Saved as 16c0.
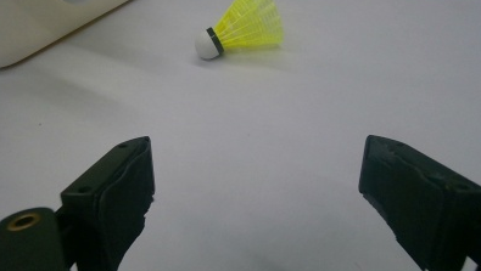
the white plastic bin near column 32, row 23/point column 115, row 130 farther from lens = The white plastic bin near column 32, row 23.
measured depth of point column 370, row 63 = 0.247 m.
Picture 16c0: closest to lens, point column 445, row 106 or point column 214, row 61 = Point column 445, row 106.
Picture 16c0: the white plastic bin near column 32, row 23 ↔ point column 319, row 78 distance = 0.302 m.
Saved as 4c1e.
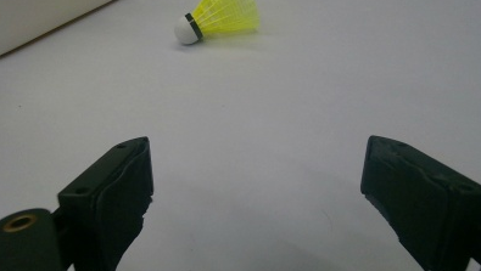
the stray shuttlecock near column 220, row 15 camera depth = 0.256 m.
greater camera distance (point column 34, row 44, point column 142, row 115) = Point column 34, row 44.
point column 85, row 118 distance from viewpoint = 0.204 m.
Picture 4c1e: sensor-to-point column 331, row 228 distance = 0.131 m.
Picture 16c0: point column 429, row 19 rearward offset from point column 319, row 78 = 0.056 m.
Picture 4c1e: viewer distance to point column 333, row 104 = 0.194 m.
